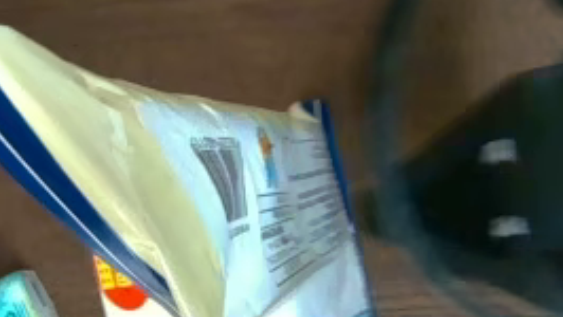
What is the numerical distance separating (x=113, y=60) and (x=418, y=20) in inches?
5.29

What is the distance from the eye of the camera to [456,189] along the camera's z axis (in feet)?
0.716

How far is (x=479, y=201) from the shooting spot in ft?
0.683

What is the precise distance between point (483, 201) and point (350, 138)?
0.326ft

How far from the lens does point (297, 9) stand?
0.302 m

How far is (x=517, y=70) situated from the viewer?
0.989 ft

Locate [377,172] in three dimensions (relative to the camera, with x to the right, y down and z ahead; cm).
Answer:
(4.1, 0.6, 29.9)

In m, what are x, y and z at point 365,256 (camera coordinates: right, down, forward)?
(0.035, 0.042, 0.296)

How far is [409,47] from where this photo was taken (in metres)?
0.302

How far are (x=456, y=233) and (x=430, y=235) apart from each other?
11 millimetres

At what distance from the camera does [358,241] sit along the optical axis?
294mm

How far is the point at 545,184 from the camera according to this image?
0.574ft

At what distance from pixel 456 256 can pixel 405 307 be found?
0.084 meters

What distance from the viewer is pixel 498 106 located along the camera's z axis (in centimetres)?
19.7

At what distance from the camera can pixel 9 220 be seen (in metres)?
0.295

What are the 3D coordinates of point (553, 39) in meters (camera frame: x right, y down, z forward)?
(0.116, -0.051, 0.303)
